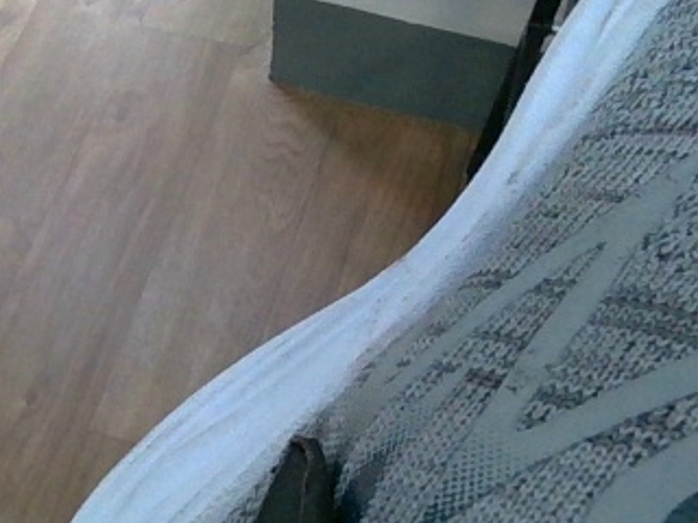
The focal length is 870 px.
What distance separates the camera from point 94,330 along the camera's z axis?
713mm

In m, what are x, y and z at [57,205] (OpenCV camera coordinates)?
(-0.265, -0.051, 0.770)

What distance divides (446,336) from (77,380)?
641 mm

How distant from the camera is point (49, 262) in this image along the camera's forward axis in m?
0.739

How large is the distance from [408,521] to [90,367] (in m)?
0.664

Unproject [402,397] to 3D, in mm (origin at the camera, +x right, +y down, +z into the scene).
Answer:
(5, 14, 91)

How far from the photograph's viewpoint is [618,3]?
6.71 inches

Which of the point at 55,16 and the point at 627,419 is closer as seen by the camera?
the point at 627,419

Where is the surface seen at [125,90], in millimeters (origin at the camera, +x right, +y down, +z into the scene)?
(-222, -170, 850)

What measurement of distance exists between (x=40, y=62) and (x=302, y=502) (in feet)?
2.838

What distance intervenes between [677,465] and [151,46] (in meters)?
0.878

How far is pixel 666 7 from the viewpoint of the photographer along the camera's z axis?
0.150 m

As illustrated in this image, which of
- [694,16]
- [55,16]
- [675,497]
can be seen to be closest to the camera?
[675,497]

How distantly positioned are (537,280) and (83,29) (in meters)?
0.874

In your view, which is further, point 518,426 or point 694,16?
point 694,16

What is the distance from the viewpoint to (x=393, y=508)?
7.5cm

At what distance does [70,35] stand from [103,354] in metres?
0.366

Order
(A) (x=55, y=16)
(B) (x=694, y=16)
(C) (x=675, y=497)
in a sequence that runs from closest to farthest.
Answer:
(C) (x=675, y=497) → (B) (x=694, y=16) → (A) (x=55, y=16)

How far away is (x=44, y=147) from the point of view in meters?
0.801

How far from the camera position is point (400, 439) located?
3.29 inches

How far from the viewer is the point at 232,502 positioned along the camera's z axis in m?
0.129

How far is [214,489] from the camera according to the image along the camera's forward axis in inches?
5.52
